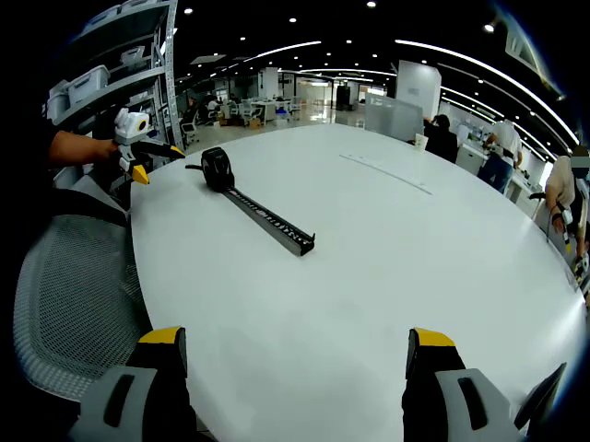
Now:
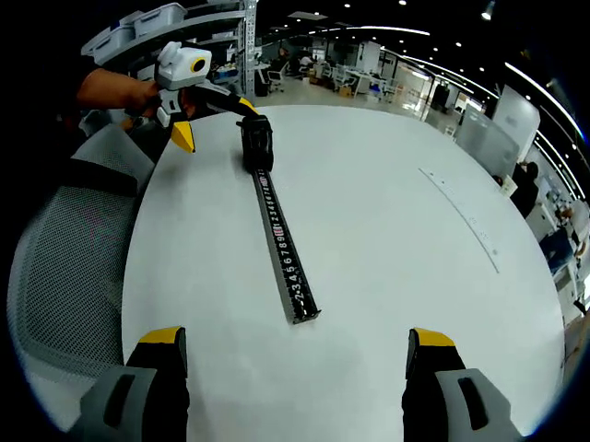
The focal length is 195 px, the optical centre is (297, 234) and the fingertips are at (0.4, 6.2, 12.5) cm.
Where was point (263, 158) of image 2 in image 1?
[226, 178]
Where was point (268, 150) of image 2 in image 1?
[228, 171]
